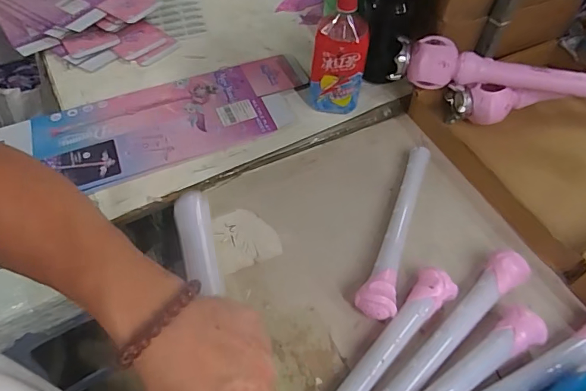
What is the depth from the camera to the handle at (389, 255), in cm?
65.0
